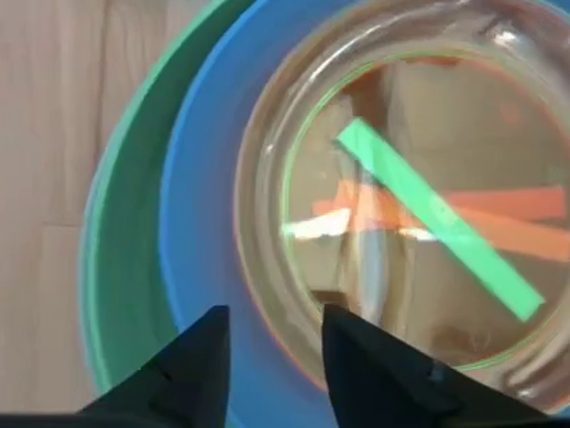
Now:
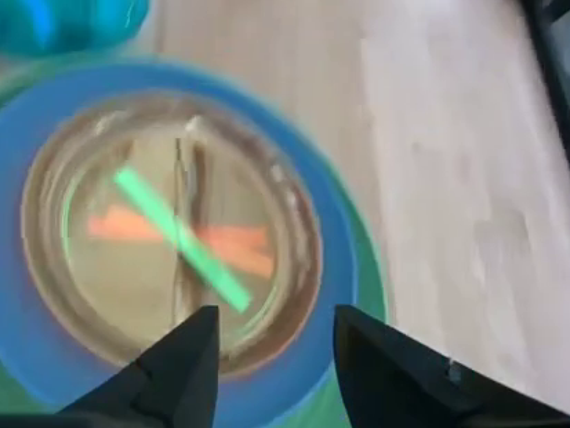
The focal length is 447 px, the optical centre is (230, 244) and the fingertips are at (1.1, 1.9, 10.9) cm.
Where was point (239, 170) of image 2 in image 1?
[531, 96]
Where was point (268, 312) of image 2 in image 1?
[567, 322]
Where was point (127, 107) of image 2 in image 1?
[375, 21]
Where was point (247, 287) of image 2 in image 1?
[533, 282]
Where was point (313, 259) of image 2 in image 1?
out of view
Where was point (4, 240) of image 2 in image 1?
[218, 243]
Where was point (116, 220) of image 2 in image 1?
[349, 200]
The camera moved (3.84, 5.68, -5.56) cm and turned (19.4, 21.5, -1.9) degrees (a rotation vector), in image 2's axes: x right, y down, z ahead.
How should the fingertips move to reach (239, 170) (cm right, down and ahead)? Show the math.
Match in image 1: (531, 96)
Lens distortion: small
Corrected for the turn = (531, 96) rotated by (-19.4, -21.5, 1.9) degrees = (322, 269)
Parallax in y = 269 - 170 = 99 px
Pixels from centre = 269 - 244 = 25 px
Depth = (focal length · move down - pixels from centre · move ahead) / parallax = (447 · 5.68 - 25 · (-5.56)) / 99 = (2538.96 - (-139)) / 99 = 2677.96 / 99 = 27.1 cm
Right of the camera = (x - centre x) · depth / focal length = (239 - 230) · 27.1 / 447 = 0.5 cm
Down from the camera = (y - centre y) · depth / focal length = (170 - 244) · 27.1 / 447 = -4.5 cm
From the fingertips = (right, down, depth) - fingertips = (0.5, -4.5, 27.1) - (1.1, 1.9, 10.9) = (-0.6, -6.4, 16.2) cm
Between the fingers? no
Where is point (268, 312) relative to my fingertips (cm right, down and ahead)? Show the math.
Match in image 1: (567, 322)
Lens distortion: small
Corrected for the turn = (567, 322) rotated by (-19.4, -21.5, 1.9) degrees = (371, 472)
Parallax in y = 472 - 312 = 160 px
Pixels from centre = 472 - 244 = 228 px
Depth = (focal length · move down - pixels from centre · move ahead) / parallax = (447 · 5.68 - 228 · (-5.56)) / 160 = (2538.96 - (-1267.68)) / 160 = 3806.64 / 160 = 23.8 cm
Right of the camera = (x - centre x) · depth / focal length = (268 - 230) · 23.8 / 447 = 2.0 cm
Down from the camera = (y - centre y) · depth / focal length = (312 - 244) · 23.8 / 447 = 3.6 cm
From the fingertips = (right, down, depth) - fingertips = (2.0, 3.6, 23.8) - (1.1, 1.9, 10.9) = (0.9, 1.7, 12.9) cm
Between the fingers? no
